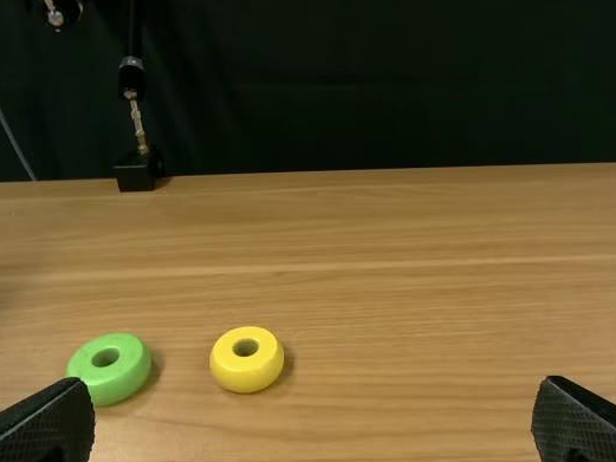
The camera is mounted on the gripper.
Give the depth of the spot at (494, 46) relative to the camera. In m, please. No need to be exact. 0.65 m.
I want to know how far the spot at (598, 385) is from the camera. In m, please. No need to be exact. 0.29 m.
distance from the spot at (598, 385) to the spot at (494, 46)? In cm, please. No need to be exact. 51 cm.
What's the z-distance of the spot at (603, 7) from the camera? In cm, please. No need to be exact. 62 cm.
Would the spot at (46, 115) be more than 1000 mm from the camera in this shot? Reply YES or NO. NO.
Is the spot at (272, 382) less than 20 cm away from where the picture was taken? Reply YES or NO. NO.
